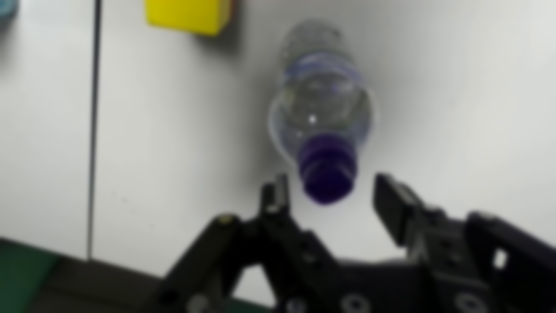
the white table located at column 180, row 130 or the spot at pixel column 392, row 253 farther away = the spot at pixel column 392, row 253
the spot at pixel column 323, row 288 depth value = 7.6 centimetres
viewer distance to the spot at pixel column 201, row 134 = 44.7 centimetres
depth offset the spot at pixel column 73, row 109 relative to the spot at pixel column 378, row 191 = 26.8 centimetres
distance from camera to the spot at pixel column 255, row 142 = 44.8 centimetres
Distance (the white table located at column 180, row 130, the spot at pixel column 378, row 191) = 33.8 centimetres
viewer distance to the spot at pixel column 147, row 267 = 63.7 centimetres
